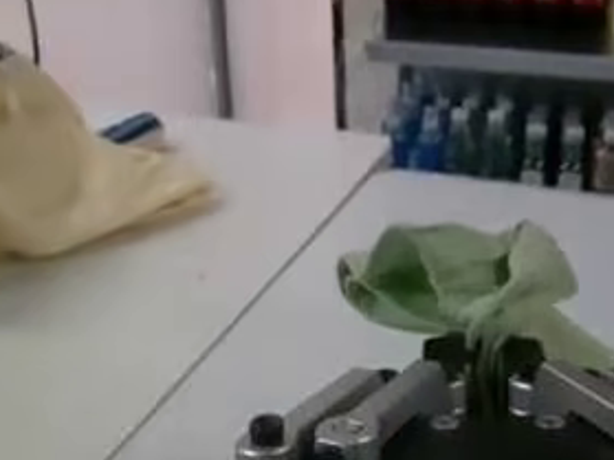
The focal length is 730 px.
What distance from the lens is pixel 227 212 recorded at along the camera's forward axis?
0.578m

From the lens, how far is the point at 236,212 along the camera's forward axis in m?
0.577

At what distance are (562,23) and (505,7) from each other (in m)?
0.108

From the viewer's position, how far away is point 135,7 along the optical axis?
2142mm

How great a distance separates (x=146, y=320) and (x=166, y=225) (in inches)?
4.74

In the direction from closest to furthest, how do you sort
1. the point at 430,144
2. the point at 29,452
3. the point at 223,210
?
the point at 29,452 → the point at 223,210 → the point at 430,144

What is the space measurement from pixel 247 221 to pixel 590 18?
36.11 inches

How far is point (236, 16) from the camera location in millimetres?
2136

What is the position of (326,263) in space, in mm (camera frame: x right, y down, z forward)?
(15, 22, 501)

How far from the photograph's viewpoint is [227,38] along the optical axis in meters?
2.169

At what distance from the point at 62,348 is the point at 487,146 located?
1.049 metres

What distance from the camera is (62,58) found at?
229.5 cm

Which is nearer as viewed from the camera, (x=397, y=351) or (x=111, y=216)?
(x=397, y=351)

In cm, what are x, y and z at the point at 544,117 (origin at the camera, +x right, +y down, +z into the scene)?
(46.9, -22.1, 136.7)

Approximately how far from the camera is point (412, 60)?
1.318 meters

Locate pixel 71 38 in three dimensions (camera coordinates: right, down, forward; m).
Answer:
(-0.683, -0.570, 2.257)

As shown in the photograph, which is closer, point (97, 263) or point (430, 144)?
point (97, 263)

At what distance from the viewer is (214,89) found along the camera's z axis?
2.200 metres

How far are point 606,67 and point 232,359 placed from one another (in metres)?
1.026

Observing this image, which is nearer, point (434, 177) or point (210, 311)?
point (210, 311)

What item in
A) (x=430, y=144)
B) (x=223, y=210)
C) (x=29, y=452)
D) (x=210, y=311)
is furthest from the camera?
(x=430, y=144)

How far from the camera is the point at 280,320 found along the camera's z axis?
1.473 feet

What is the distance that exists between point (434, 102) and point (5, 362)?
1.182 meters
